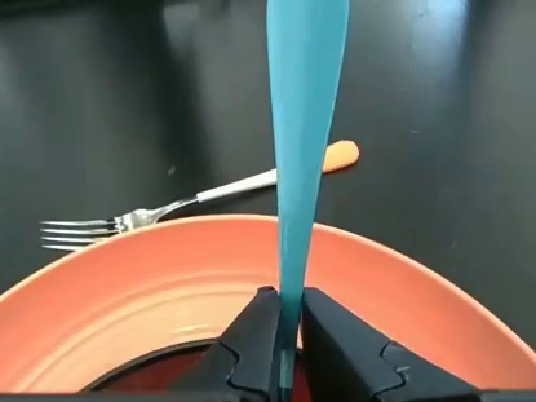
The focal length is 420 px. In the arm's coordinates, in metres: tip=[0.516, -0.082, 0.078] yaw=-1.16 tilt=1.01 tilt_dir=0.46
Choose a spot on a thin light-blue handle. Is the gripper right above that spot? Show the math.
Thin light-blue handle: pixel (301, 155)
Going straight down, the gripper lands at: (292, 309)
Offset right in the image ≈ 0.003 m
Offset up in the image ≈ 0.009 m
Image right, in the arm's axes = (cos(yaw), sin(yaw)) = (cos(-1.16), sin(-1.16)) = (0.399, -0.917)
Image up, in the arm's axes = (-sin(yaw), cos(yaw)) = (0.917, 0.399)
Move = offset right * image right + offset up * image up = 0.003 * (0.399, -0.917) + 0.009 * (0.917, 0.399) = (0.009, 0.001) m
New position = tip + move = (0.516, -0.082) + (0.009, 0.001) = (0.525, -0.081) m
Distance to move = sqrt(0.009^2 + 0.001^2) = 0.009 m
Lined up (within 0.02 m)? 0.009 < 0.02, so yes
